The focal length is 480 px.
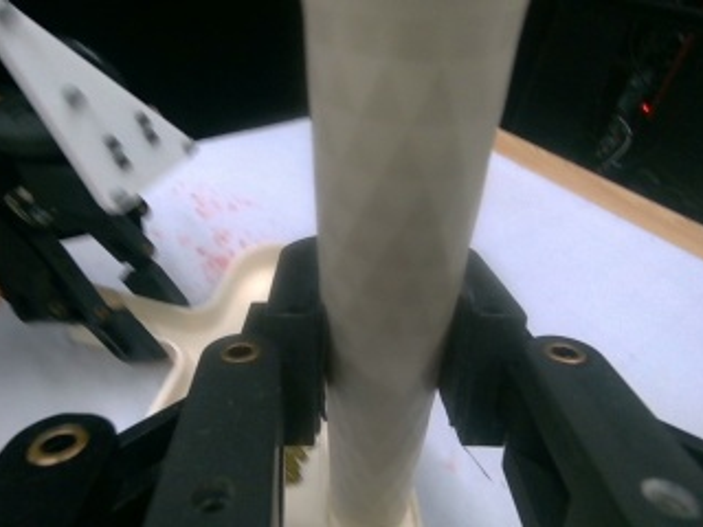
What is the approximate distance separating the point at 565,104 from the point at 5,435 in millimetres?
1502

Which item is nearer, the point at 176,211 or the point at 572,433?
the point at 572,433

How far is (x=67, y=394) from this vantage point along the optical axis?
0.782 ft

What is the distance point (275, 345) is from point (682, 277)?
0.398 meters

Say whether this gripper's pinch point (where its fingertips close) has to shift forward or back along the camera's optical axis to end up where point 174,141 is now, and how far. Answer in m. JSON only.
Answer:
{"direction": "forward", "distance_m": 0.087}

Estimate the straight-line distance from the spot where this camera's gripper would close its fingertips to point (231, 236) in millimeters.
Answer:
265

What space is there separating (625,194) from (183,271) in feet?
1.439

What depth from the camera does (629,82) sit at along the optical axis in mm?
1619

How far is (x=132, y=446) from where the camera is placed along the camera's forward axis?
0.063 metres

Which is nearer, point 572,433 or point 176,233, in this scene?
point 572,433

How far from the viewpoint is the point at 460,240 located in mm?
71

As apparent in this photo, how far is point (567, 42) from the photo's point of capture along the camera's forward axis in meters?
1.248

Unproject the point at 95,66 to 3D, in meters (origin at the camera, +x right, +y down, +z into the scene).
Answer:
(-0.098, -0.075, 0.178)

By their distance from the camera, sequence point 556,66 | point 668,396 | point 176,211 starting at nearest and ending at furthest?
point 668,396 < point 176,211 < point 556,66

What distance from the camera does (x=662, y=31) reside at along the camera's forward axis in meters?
1.604

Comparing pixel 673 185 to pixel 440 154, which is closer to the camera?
pixel 440 154

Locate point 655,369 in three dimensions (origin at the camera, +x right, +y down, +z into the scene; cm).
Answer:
(18.4, 6.5, 29.4)

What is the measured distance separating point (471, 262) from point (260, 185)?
35.0cm

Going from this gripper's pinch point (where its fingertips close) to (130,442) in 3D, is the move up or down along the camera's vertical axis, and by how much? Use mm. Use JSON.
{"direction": "down", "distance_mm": 18}

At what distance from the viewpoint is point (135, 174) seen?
17.7 cm

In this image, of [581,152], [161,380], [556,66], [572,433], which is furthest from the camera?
[581,152]

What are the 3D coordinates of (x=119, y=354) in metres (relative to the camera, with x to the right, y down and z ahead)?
(-0.116, 0.046, 0.235)

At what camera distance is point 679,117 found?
163.3 cm

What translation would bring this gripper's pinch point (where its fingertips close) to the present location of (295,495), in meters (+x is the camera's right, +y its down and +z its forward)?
(-0.030, 0.097, 0.098)

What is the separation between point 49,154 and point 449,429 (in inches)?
8.55

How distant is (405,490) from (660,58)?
1984mm

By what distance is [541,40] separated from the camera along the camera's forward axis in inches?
48.57
